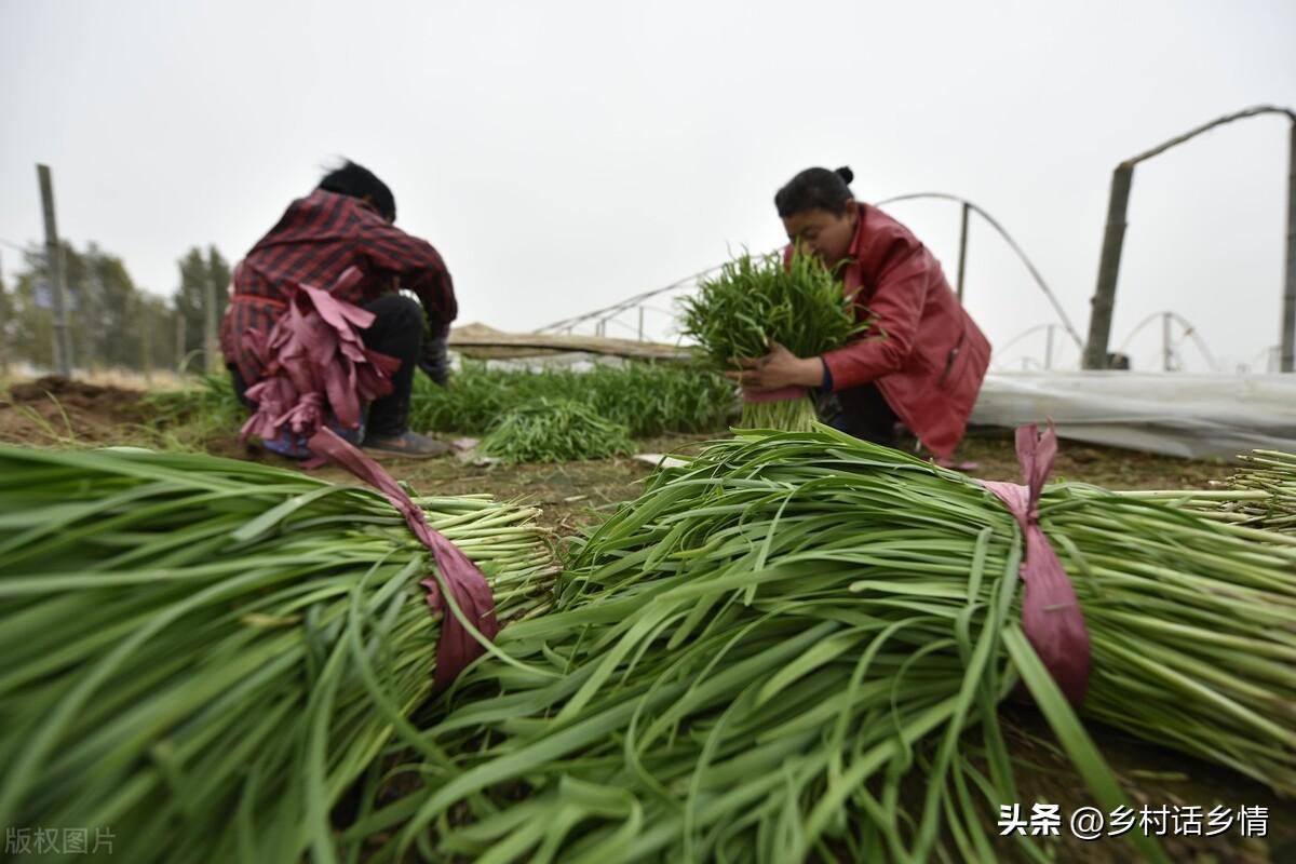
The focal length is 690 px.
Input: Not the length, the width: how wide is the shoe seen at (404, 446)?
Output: 8 cm
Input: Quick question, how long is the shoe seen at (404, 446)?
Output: 27 cm
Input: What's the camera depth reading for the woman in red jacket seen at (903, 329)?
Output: 179 cm
